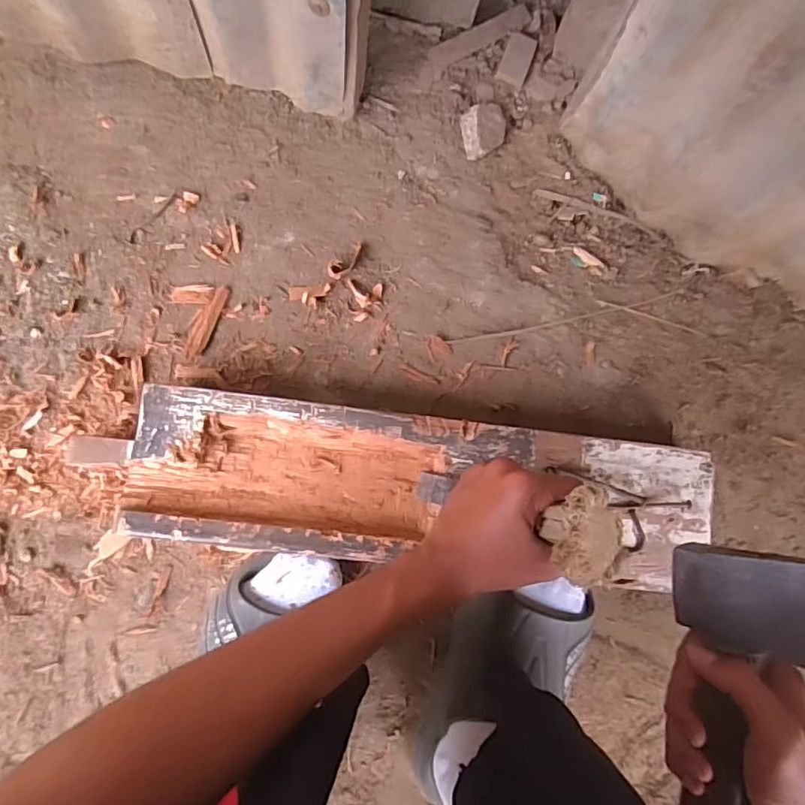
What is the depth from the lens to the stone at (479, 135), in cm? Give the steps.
Edges: (481, 103), (481, 158)
True size across the view ≈ 6.1 cm
Apparent size = 158 - 103 = 55 px
Focal length ≈ 530 px
Distance from the camera = focal length * true size / apparent size = 530 * 6.1 / 55 = 58.8 cm
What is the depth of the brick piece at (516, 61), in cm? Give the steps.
Edges: (526, 35), (507, 84)
True size across the view ≈ 6.0 cm
Apparent size = sqrt((526 - 507)^2 + (84 - 35)^2) = 53 px
Distance from the camera = focal length * true size / apparent size = 530 * 6.0 / 53 = 60.0 cm
